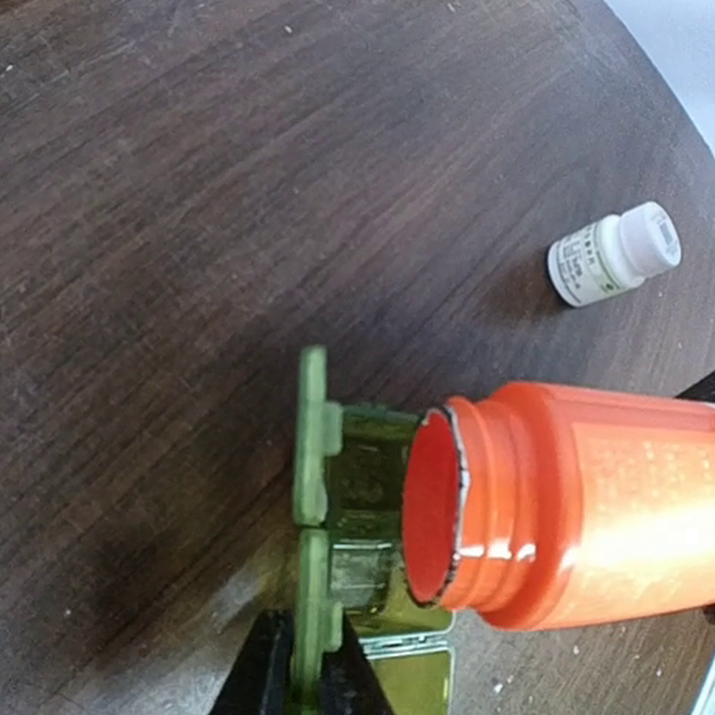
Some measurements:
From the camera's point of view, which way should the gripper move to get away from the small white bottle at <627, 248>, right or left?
left
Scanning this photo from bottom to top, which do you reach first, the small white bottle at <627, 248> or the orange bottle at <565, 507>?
the orange bottle
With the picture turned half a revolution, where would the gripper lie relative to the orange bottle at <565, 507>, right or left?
right
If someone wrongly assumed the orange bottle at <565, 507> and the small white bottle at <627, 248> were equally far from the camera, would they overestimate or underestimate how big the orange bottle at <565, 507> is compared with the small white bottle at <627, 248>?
overestimate
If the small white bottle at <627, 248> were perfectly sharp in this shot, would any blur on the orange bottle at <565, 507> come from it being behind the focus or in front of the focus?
in front of the focus
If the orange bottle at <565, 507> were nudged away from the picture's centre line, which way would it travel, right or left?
right
